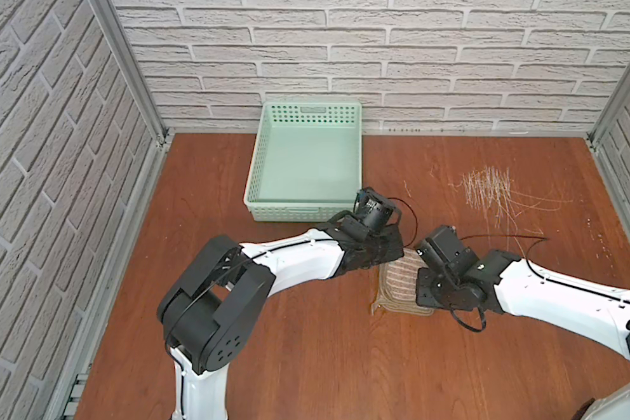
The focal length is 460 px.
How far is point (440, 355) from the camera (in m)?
0.868
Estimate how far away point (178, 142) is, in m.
1.227
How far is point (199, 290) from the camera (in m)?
0.518
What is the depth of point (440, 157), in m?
1.189
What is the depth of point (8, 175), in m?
0.723
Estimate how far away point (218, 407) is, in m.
0.627
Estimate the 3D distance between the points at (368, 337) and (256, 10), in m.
0.722
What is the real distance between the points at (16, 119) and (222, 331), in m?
0.533
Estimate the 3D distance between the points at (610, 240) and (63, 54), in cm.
118.8
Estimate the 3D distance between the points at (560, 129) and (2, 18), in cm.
124.4
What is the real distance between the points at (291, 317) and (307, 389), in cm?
13.9
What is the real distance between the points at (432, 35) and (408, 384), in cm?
73.5
